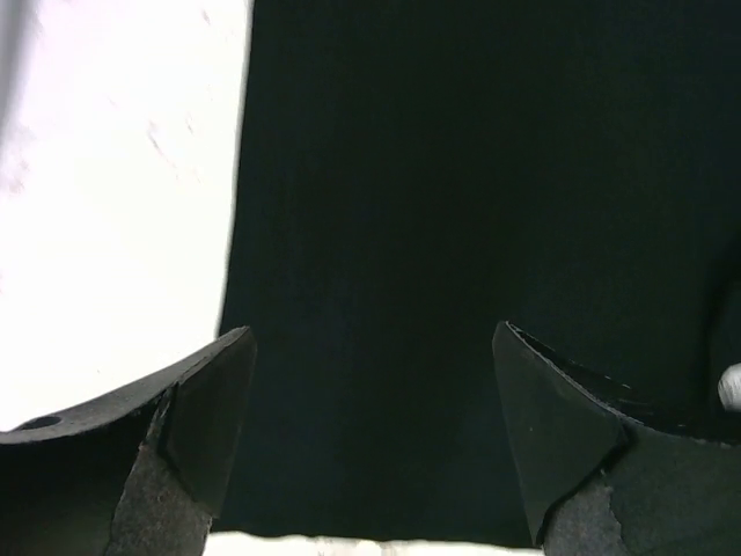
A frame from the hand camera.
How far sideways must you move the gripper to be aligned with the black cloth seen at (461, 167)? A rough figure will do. 6 cm to the right
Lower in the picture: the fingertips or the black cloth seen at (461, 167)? The fingertips
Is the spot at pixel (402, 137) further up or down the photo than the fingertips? Up
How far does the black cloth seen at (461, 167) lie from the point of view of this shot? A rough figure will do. Roughly 33 cm
